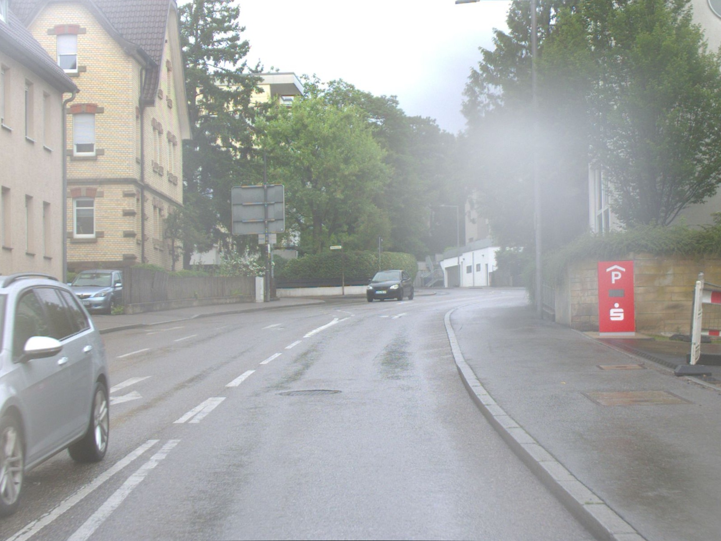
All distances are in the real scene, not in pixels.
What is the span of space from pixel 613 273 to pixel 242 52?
4756 centimetres

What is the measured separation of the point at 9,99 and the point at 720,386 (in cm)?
2441

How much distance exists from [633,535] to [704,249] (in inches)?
905

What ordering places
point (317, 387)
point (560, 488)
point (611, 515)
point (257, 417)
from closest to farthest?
point (611, 515) → point (560, 488) → point (257, 417) → point (317, 387)

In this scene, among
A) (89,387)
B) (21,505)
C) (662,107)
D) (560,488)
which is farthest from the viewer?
(662,107)

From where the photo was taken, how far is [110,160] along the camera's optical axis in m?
56.8

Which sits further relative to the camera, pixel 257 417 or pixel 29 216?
pixel 29 216

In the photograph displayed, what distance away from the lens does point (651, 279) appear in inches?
1200

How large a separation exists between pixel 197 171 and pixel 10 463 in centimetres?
6990

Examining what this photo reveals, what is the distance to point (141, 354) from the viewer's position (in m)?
27.6

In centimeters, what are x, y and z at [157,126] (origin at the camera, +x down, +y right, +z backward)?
(-546, -771, -5864)

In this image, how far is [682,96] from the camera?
31547mm

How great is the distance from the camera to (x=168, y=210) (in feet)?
201

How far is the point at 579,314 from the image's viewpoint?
33.3 metres

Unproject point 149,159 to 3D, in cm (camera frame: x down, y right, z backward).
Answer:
(-407, -782, -5708)

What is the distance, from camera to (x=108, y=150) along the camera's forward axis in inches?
2242

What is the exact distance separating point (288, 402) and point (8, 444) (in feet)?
26.5

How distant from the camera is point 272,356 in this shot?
2552 cm

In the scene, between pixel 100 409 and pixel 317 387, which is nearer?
pixel 100 409

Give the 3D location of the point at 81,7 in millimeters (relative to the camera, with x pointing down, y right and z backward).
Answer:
(-9668, -10337, -57103)

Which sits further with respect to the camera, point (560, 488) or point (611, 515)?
point (560, 488)

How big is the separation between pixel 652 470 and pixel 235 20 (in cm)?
6593

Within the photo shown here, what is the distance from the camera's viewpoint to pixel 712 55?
3241cm
